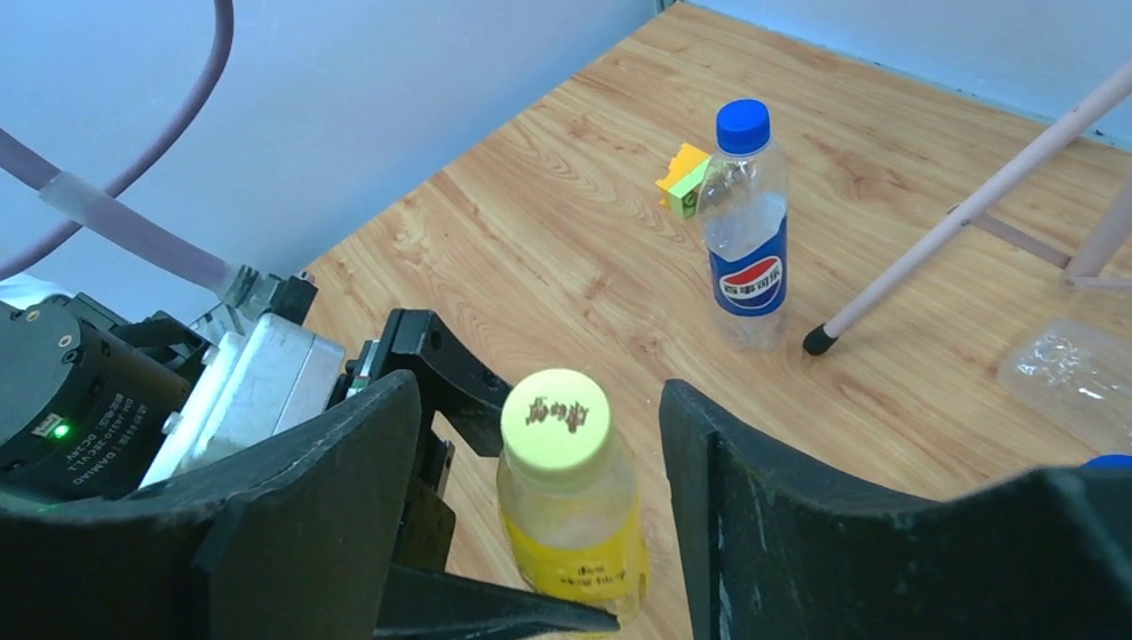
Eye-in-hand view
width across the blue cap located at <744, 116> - 0.029 m.
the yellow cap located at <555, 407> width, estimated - 0.028 m.
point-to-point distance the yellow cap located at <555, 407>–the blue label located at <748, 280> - 0.294 m.
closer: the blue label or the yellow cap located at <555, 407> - The yellow cap.
